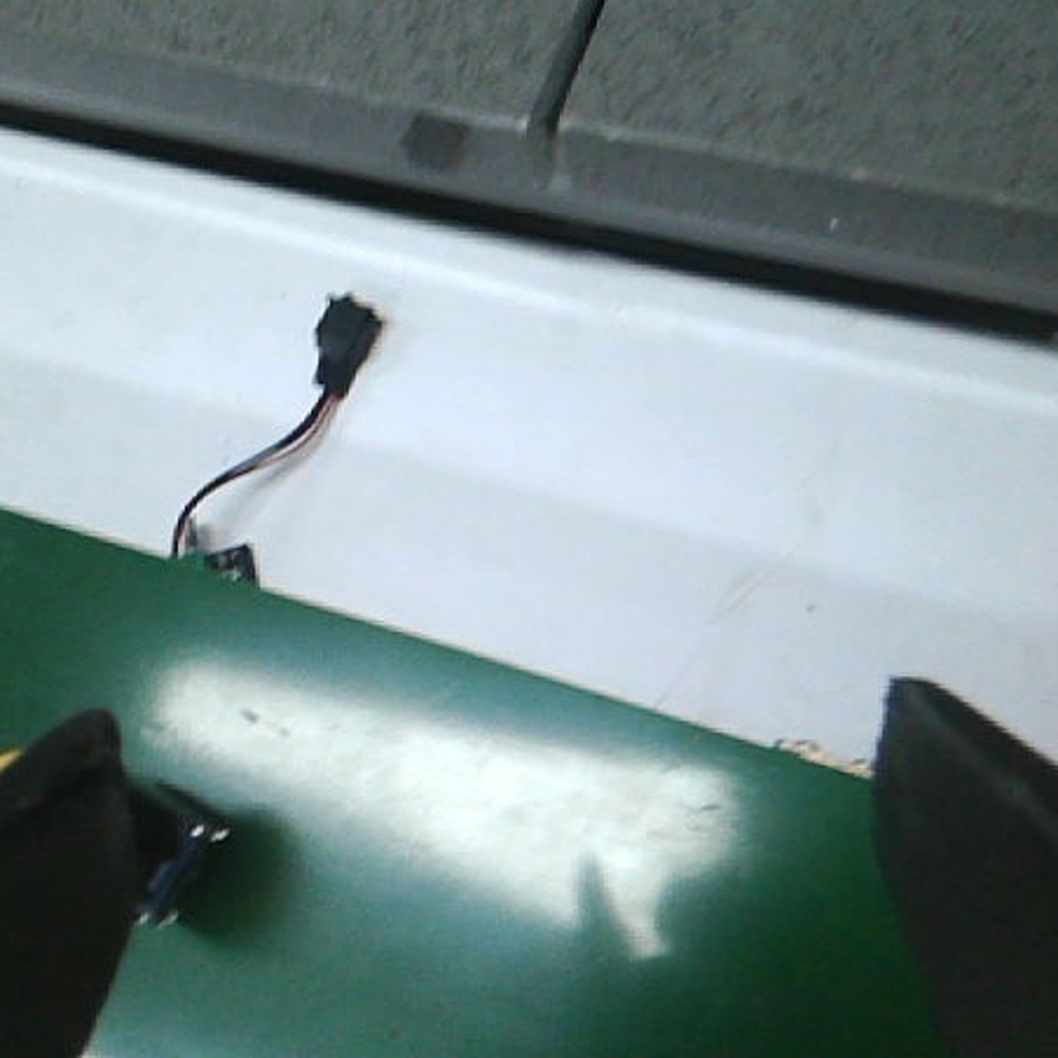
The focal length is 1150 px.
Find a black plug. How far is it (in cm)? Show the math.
Location: (347, 331)
Opposite edges: (321, 383), (361, 303)
Span in the image = √((361 − 321)² + (383 − 303)²) = 89 px
Actual span ≈ 3.5 cm
Depth = focal length × actual span / span in the image = 1150 × 3.5 / 89 = 45.2 cm
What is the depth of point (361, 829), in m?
0.325
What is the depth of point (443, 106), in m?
0.377
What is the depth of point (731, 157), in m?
0.350
